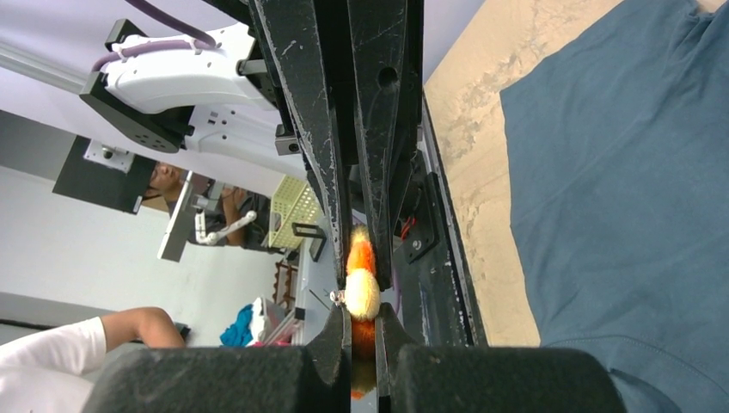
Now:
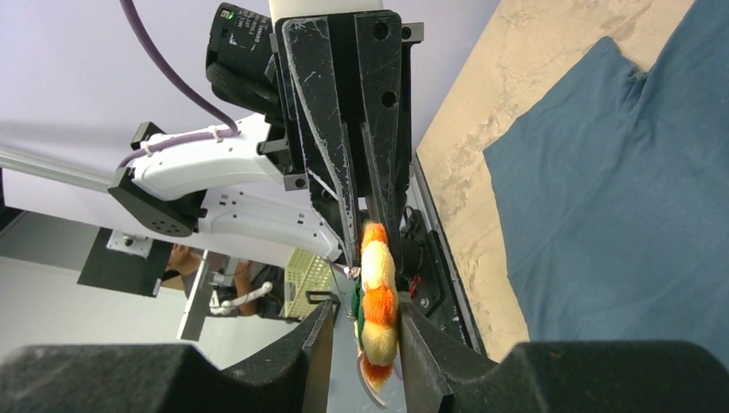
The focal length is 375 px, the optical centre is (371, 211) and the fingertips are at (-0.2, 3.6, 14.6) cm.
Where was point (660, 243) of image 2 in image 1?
[688, 205]
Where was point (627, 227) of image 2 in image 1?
[653, 186]
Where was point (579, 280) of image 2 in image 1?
[589, 235]
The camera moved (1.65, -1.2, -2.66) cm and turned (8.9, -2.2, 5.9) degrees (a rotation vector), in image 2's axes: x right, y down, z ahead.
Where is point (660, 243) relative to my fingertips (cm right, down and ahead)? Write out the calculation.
Match in image 1: (688, 205)
Lens distortion: small
Without the rotation = (688, 205) rotated by (-8.9, 2.2, -5.9) degrees = (715, 230)
Disparity in x = 715 − 660 = 55 px
Pixels from centre = 715 − 371 = 344 px
Depth = (focal length × move right − pixels from centre × move ahead) ÷ disparity = (375 × 1.65 − 344 × (-2.66)) ÷ 55 = (618.75 − (-915.04)) ÷ 55 = 1533.79 ÷ 55 = 27.9 cm
Right of the camera ≈ 21.9 cm
Down from the camera ≈ 2.4 cm
Offset = (right, down, depth) − fingertips = (21.9, 2.4, 27.9) − (-0.2, 3.6, 14.6) = (22.1, -1.2, 13.3) cm
Between the fingers? no
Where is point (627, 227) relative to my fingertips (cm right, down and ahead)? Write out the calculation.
Match in image 1: (653, 186)
Lens distortion: small
Without the rotation = (653, 186) rotated by (-8.9, 2.2, -5.9) degrees = (674, 214)
Disparity in x = 674 − 627 = 47 px
Pixels from centre = 674 − 371 = 303 px
Depth = (focal length × move right − pixels from centre × move ahead) ÷ disparity = (375 × 1.65 − 303 × (-2.66)) ÷ 47 = (618.75 − (-805.98)) ÷ 47 = 1424.73 ÷ 47 = 30.3 cm
Right of the camera ≈ 21.1 cm
Down from the camera ≈ 1.3 cm
Offset = (right, down, depth) − fingertips = (21.1, 1.3, 30.3) − (-0.2, 3.6, 14.6) = (21.3, -2.3, 15.7) cm
Between the fingers? no
